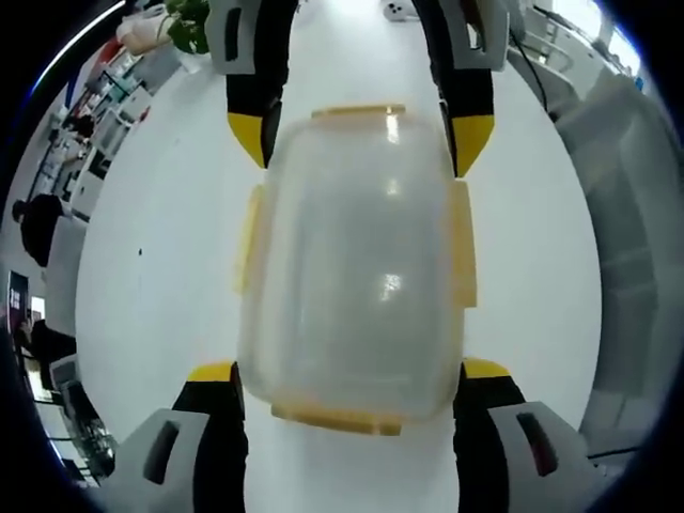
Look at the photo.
Input: How far is pixel <237, 304> from where the picture was taken in cm? No need to be exact. Digits only.
Output: 18
Input: What depth does the camera see pixel <386, 73> at in cm? No need to be exact. Digits only.
Output: 23
Input: how far away is pixel <418, 84> from pixel <386, 73>
Answer in cm. No need to be exact. Digits only.
Output: 5
